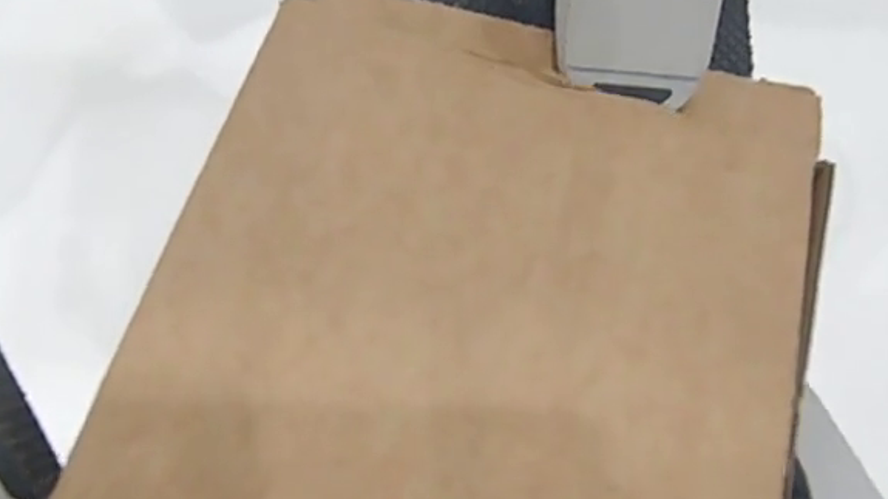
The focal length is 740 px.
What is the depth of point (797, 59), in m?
0.219
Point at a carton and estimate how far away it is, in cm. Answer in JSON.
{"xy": [479, 388], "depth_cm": 8.8}
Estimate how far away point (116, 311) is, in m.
0.175
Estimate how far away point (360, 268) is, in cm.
9.3
